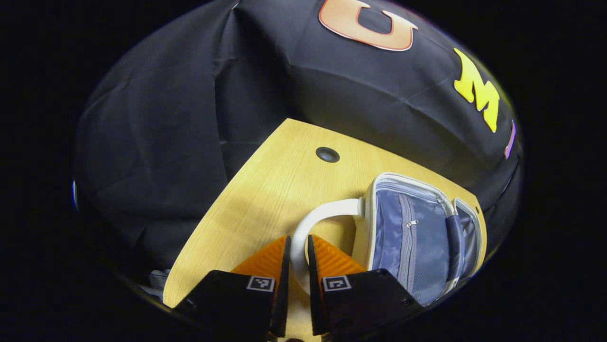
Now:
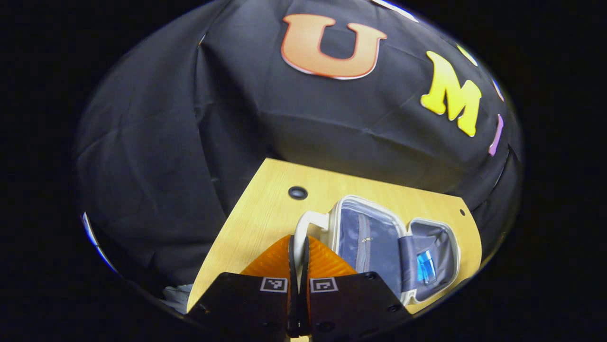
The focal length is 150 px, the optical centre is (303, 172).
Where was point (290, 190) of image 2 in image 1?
[318, 151]
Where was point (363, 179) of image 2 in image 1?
[393, 155]
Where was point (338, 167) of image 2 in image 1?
[370, 137]
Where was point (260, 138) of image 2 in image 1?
[283, 97]
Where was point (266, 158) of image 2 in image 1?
[287, 119]
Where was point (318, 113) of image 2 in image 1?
[356, 74]
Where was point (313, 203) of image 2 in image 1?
[347, 170]
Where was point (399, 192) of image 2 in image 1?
[427, 175]
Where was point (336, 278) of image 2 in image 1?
on the gripper
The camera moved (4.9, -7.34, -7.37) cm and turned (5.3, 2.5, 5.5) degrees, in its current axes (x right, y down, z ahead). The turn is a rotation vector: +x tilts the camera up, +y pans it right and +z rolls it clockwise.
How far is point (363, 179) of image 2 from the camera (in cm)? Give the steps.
Match in image 1: (393, 155)
Lens distortion: too large to triangulate
Depth ≈ 49.5 cm
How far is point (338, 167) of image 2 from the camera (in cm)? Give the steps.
Match in image 1: (370, 137)
Lens distortion: too large to triangulate
Depth ≈ 48.2 cm
